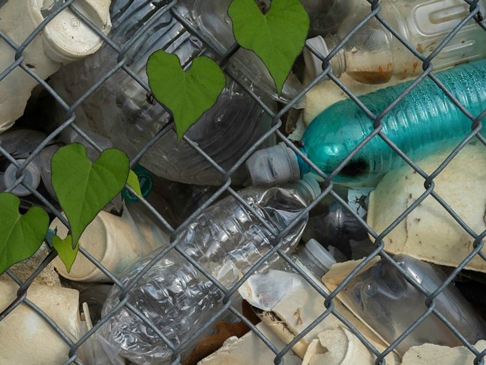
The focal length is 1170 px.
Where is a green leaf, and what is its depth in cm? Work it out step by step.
Pixel: (86, 183)
Endpoints: (73, 247), (105, 149)
Size in pixels = sqrt((105 - 73)^2 + (247 - 149)^2) = 103 px
Physical size: about 6.1 cm
Distance from the camera = focal length * physical size / size in pixels = 1170 * 6.1 / 103 = 69.3 cm
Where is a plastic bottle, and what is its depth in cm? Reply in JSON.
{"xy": [187, 285], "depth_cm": 89.6}
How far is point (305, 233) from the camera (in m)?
0.94
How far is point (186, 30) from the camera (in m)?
0.87
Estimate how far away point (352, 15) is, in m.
0.93
